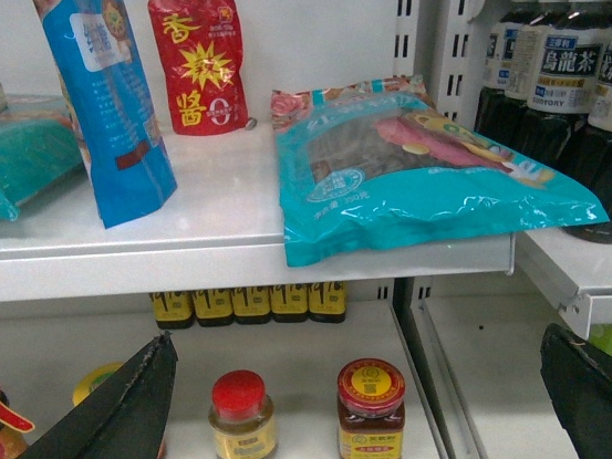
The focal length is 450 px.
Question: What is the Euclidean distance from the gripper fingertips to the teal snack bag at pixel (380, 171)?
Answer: That's about 0.232 m.

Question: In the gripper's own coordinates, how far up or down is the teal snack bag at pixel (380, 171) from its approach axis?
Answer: You'd move 0.040 m down.

